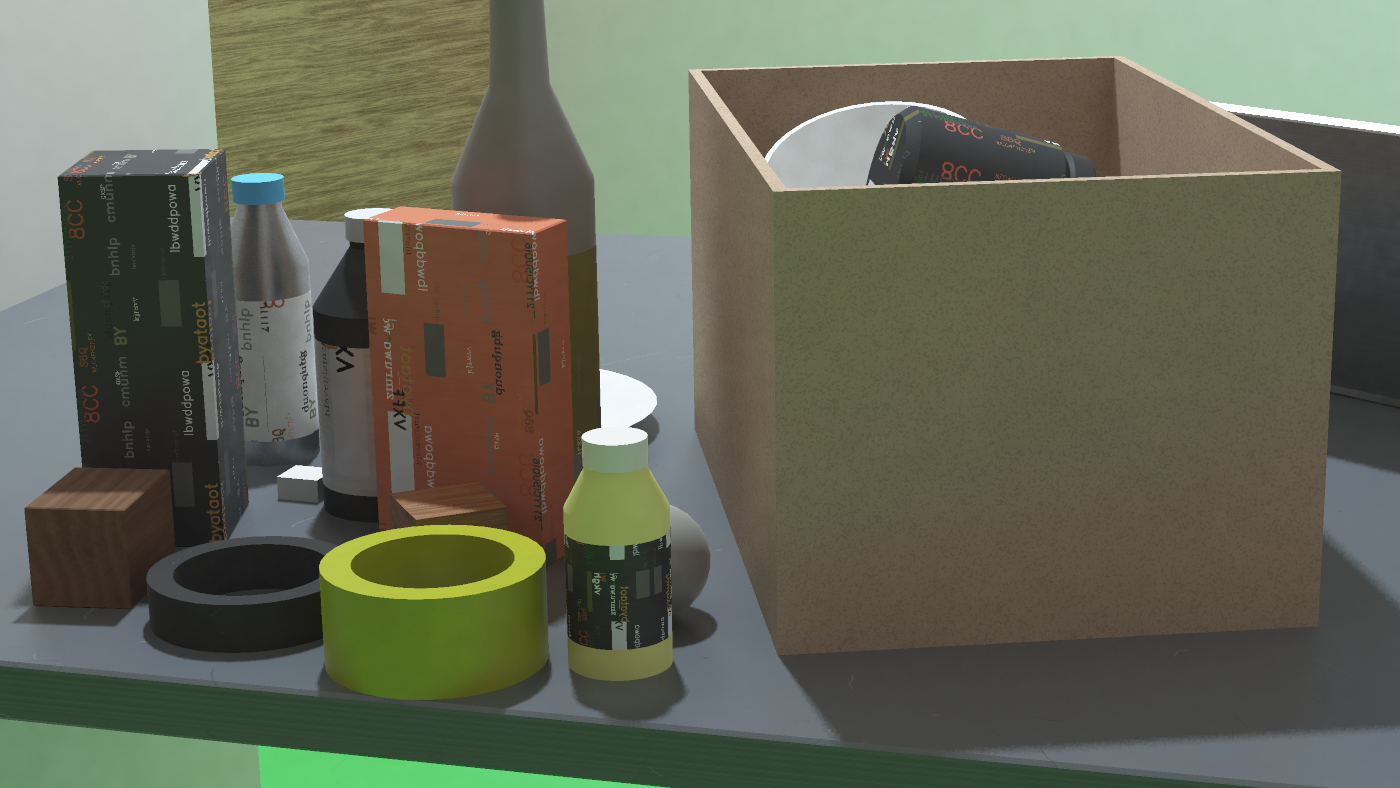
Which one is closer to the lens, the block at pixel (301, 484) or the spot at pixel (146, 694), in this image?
the spot at pixel (146, 694)

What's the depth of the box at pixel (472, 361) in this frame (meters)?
about 1.30 meters

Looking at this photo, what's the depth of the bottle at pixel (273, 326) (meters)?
about 1.48 meters

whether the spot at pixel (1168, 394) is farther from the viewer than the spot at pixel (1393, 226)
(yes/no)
no

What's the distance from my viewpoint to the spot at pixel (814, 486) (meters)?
about 1.18 meters

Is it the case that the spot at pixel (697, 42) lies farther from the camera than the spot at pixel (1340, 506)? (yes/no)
yes

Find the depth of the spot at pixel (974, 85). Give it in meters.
about 1.51 meters

